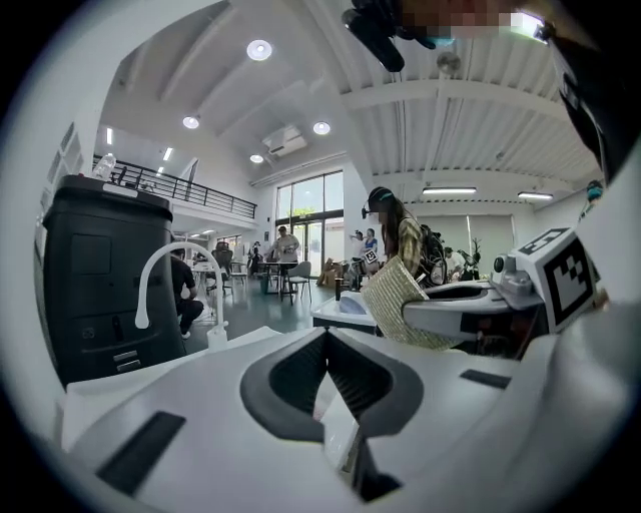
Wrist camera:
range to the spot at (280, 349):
67 millimeters
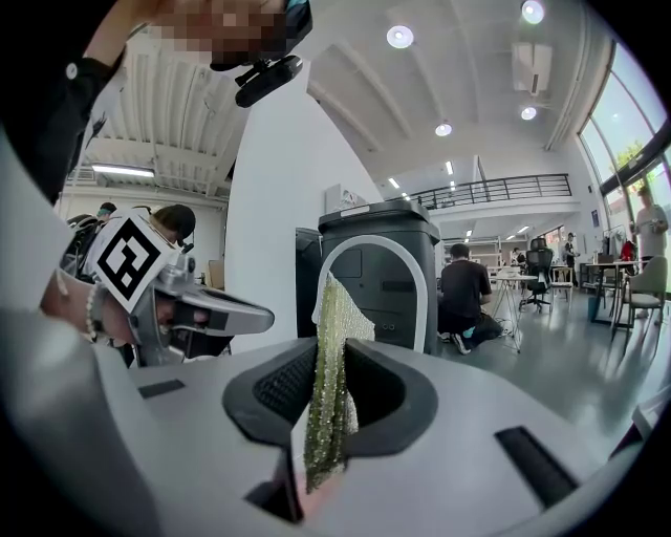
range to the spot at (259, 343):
515 millimeters
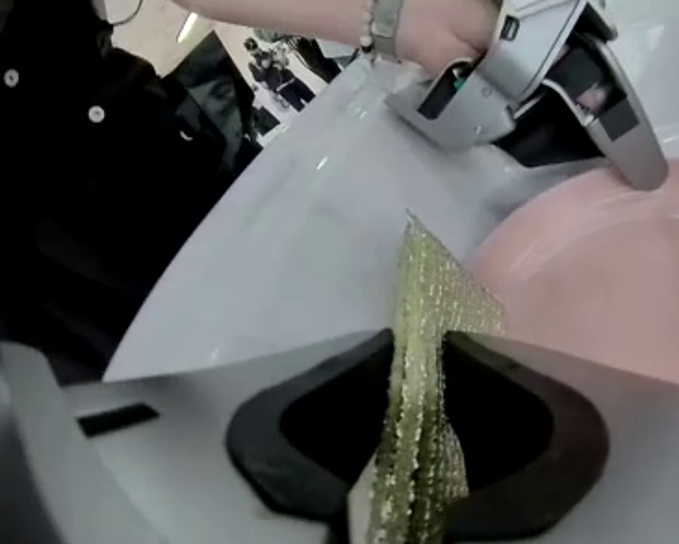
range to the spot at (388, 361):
103 millimeters
